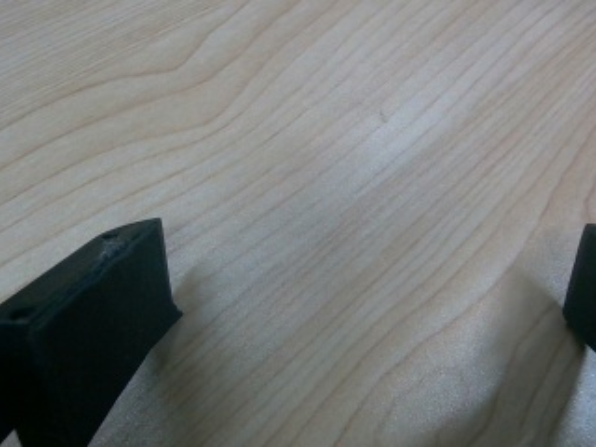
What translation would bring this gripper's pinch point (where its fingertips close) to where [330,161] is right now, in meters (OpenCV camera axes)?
(-0.009, -0.025, 0.002)

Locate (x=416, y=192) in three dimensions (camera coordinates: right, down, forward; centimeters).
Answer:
(3.2, -0.8, 10.8)

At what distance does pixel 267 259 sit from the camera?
0.338ft

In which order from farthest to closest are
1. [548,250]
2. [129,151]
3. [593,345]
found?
[129,151] > [548,250] > [593,345]

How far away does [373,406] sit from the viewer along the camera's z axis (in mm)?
87

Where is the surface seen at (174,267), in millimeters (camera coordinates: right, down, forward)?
(-31, 11, 104)

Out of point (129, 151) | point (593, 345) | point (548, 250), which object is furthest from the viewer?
point (129, 151)

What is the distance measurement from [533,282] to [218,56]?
4.51 inches

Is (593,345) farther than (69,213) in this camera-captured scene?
No

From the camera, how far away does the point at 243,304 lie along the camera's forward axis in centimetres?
9.9

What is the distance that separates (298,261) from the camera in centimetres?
10.2

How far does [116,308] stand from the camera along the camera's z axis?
7.1 centimetres

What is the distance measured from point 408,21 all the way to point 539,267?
9.1 cm

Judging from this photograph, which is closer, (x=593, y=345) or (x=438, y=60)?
(x=593, y=345)

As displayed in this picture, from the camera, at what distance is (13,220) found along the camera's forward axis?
11.3 cm

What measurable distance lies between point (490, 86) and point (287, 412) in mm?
109

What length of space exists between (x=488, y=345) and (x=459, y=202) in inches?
1.48

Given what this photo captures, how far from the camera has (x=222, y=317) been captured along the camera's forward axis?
0.098 metres

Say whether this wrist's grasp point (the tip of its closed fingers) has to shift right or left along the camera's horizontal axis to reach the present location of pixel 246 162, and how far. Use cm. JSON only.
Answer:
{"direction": "left", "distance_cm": 3.3}

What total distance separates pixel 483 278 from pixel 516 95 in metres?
0.061

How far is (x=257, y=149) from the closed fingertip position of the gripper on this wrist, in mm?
42

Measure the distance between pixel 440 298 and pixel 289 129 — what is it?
63mm

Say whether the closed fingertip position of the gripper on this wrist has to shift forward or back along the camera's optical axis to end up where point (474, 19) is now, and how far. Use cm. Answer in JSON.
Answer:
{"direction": "forward", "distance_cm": 2.1}

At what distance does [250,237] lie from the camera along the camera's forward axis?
106mm

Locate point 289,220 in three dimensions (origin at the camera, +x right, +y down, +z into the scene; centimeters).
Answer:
(-0.2, -0.1, 10.7)

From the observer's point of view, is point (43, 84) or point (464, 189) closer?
point (464, 189)

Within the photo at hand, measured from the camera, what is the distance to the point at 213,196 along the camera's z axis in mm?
112
